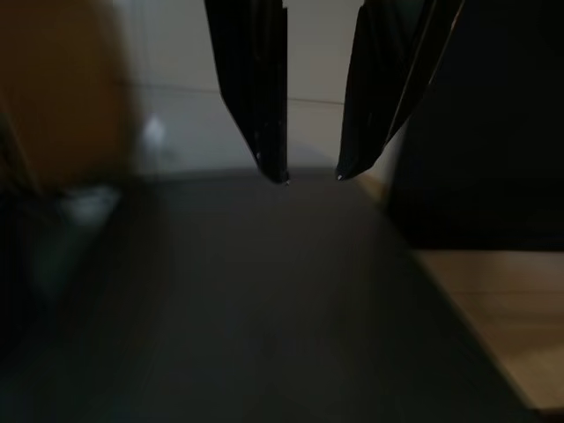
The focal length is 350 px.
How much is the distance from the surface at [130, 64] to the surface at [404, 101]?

Roughly 77 cm in a straight line.

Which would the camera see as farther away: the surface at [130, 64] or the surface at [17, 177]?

The surface at [130, 64] is further.

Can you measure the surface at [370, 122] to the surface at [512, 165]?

Straight line: 105 cm.

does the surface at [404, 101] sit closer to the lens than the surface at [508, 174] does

Yes.

